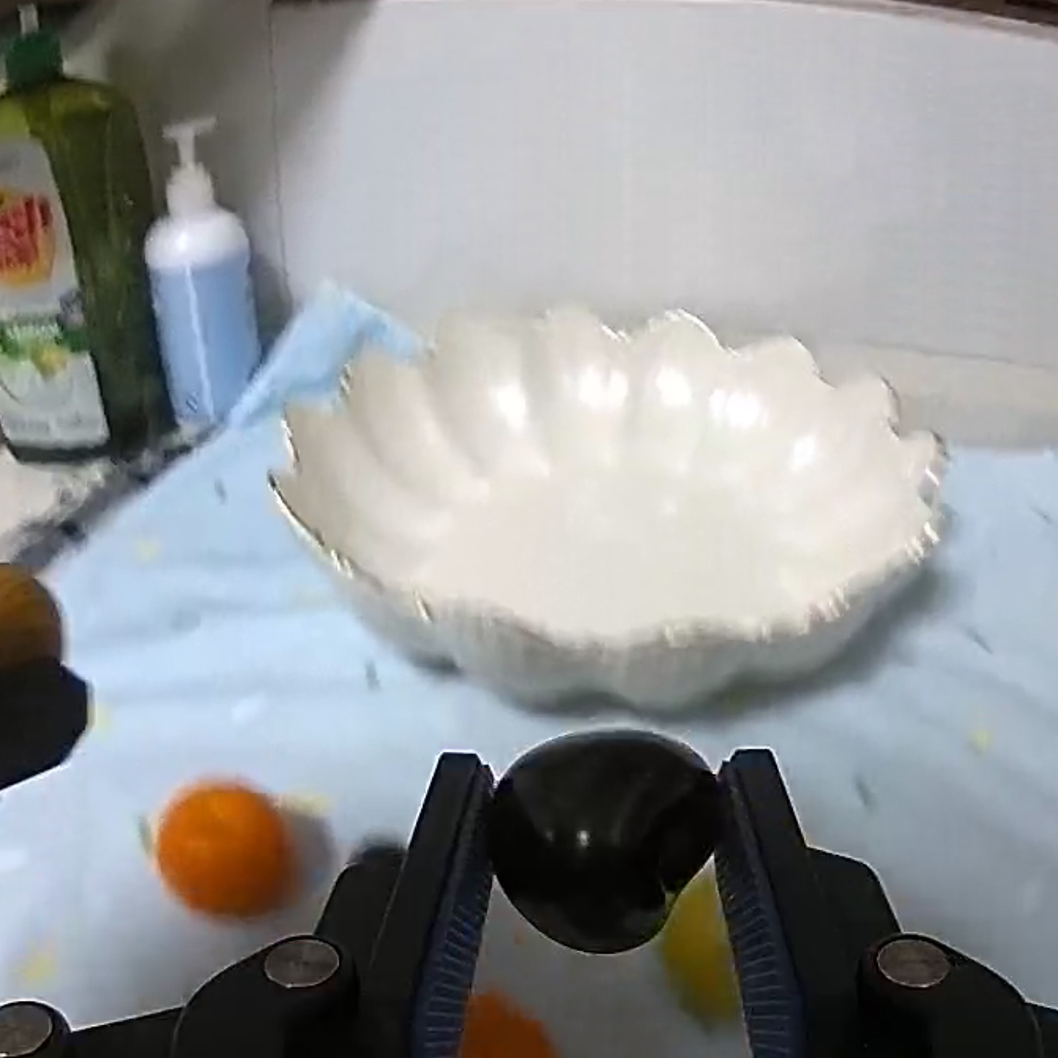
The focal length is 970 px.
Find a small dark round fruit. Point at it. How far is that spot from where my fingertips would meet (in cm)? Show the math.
Where the fingertips would meet: pixel (611, 783), depth: about 12.9 cm
Small dark round fruit: pixel (603, 822), depth: about 10.8 cm
Ahead = object depth - fingertip depth = 10.8 - 12.9 = -2.1 cm
Right of the fingertips: about -0.1 cm
Down from the fingertips: about -0.1 cm
Total distance = sqrt(ahead^2 + right^2 + down^2) = sqrt((-2.1)^2 + (-0.1)^2 + (-0.1)^2) = 2.1 cm
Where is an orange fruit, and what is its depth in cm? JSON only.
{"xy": [216, 844], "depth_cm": 26.4}
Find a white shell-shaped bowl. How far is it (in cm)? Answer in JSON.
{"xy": [655, 516], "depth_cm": 46.8}
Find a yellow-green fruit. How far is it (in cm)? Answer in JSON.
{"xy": [689, 943], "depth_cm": 24.3}
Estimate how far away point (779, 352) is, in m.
0.502
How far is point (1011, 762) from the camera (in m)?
0.338
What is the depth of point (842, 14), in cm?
44.0
